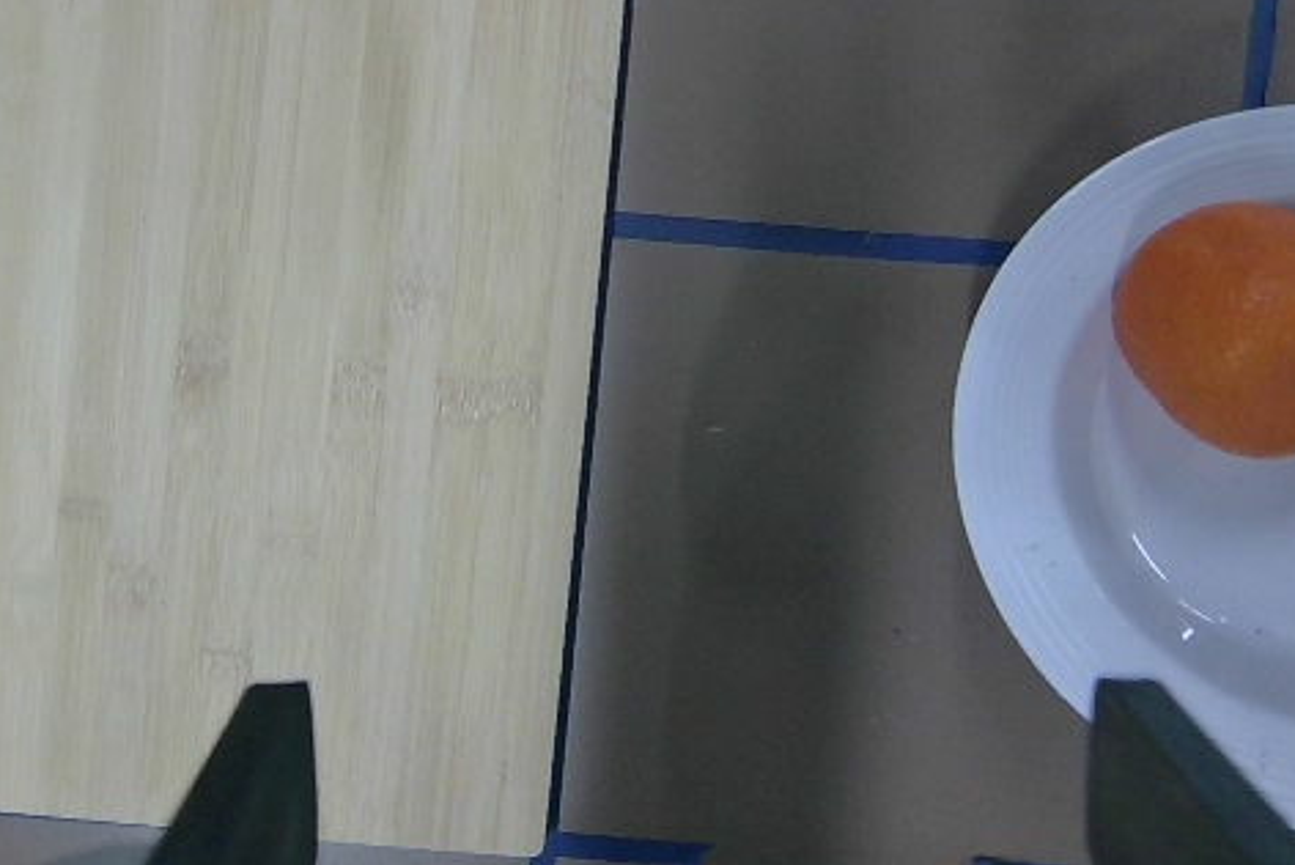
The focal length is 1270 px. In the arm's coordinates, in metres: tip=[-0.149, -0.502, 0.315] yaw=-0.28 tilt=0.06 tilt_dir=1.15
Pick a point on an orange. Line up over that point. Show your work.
Orange: pixel (1252, 322)
Spot straight below the gripper: (619, 371)
Offset right in the picture ≈ 0.209 m
Offset up in the picture ≈ 0.022 m
Picture right, in the arm's axes = (cos(yaw), sin(yaw)) = (cos(-0.28), sin(-0.28)) = (0.961, -0.276)
Picture up, in the arm's axes = (-sin(yaw), cos(yaw)) = (0.276, 0.961)
Move = offset right · picture right + offset up · picture up = 0.209 · (0.961, -0.276) + 0.022 · (0.276, 0.961) = (0.207, -0.037) m
Goal = tip + move = (-0.149, -0.502) + (0.207, -0.037) = (0.058, -0.539) m
Distance to move = √(0.207² + (-0.037)²) = 0.210 m
Lined up to begin with (within 0.02 m)? 0.210 ≥ 0.02, so no
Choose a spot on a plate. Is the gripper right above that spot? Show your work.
Plate: pixel (1282, 589)
Spot straight below the gripper: (619, 371)
Offset right in the picture ≈ 0.255 m
Offset up in the picture ≈ -0.087 m
Picture right, in the arm's axes = (cos(yaw), sin(yaw)) = (cos(-0.28), sin(-0.28)) = (0.961, -0.276)
Picture up, in the arm's axes = (-sin(yaw), cos(yaw)) = (0.276, 0.961)
Move = offset right · picture right + offset up · picture up = 0.255 · (0.961, -0.276) + (-0.087) · (0.276, 0.961) = (0.221, -0.154) m
Goal = tip + move = (-0.149, -0.502) + (0.221, -0.154) = (0.072, -0.656) m
Distance to move = √(0.221² + (-0.154)²) = 0.269 m
Lined up (within 0.02 m)? 0.269 ≥ 0.02, so no
